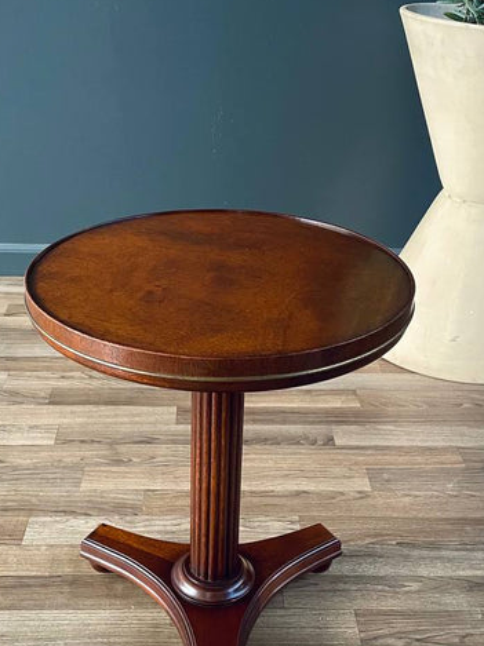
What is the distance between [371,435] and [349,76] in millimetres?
1072

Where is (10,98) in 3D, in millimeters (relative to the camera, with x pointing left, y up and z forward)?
(624, 603, 2635)

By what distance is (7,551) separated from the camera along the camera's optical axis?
1638mm

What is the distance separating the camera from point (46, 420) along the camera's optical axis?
6.79ft

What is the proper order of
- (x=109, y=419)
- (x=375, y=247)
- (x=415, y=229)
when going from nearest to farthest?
(x=375, y=247), (x=109, y=419), (x=415, y=229)

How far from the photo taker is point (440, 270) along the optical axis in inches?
89.6

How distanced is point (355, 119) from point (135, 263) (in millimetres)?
1483

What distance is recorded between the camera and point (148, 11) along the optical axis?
2.57 metres

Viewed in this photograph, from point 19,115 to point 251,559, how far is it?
62.3 inches

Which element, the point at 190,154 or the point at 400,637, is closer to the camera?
the point at 400,637

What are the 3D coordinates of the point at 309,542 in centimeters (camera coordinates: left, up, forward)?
(-11, -37, 159)

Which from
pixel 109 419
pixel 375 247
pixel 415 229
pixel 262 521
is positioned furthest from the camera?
pixel 415 229

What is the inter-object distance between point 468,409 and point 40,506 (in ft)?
3.21

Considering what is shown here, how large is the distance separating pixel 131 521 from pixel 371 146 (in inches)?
54.9

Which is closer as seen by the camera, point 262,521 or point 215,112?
point 262,521

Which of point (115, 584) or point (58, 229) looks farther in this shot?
point (58, 229)

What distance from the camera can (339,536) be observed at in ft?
5.61

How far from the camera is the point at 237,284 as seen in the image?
4.21ft

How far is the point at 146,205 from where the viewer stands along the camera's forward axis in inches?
108

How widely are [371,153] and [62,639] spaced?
170cm

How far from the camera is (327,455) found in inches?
77.7

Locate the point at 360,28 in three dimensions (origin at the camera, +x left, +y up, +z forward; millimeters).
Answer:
(-309, 768, 2598)

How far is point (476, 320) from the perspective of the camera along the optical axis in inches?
88.7
